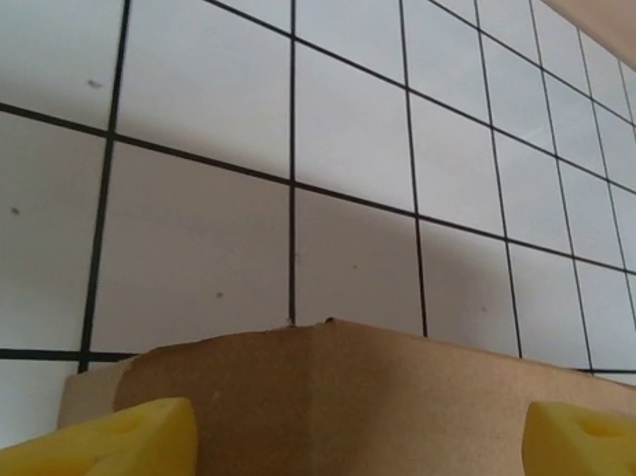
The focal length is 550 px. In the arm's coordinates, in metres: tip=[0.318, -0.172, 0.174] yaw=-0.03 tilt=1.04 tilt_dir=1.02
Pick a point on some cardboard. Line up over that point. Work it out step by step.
Cardboard: at (352, 438)
Going straight down, the gripper lands at: (355, 427)
Offset right in the picture ≈ -0.001 m
Offset up in the picture ≈ -0.002 m
Picture right, in the arm's axes = (cos(yaw), sin(yaw)) = (cos(-0.03), sin(-0.03)) = (1.000, -0.030)
Picture up, in the arm's axes = (-sin(yaw), cos(yaw)) = (0.030, 1.000)
Move = offset right × picture right + offset up × picture up = -0.001 × (1.000, -0.030) + (-0.002) × (0.030, 1.000) = (-0.001, -0.002) m
Goal = tip + move = (0.318, -0.172) + (-0.001, -0.002) = (0.317, -0.174) m
Distance to move = √((-0.001)² + (-0.002)²) = 0.002 m
Lined up before the move (within 0.02 m)? 0.002 < 0.02, so yes
